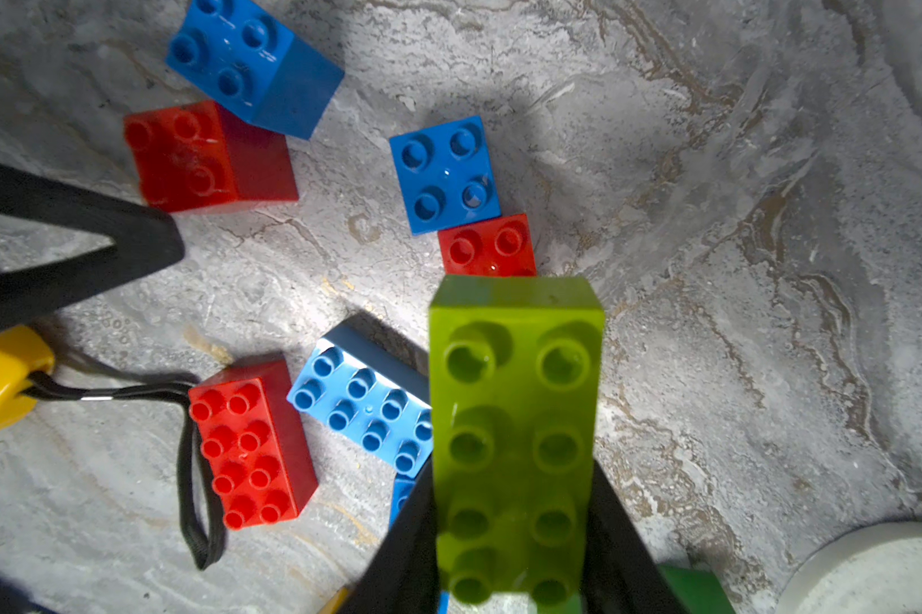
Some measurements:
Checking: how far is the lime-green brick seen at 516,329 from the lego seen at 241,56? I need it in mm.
around 127 mm
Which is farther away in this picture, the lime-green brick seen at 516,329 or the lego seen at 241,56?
the lego
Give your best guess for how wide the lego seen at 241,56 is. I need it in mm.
around 31 mm
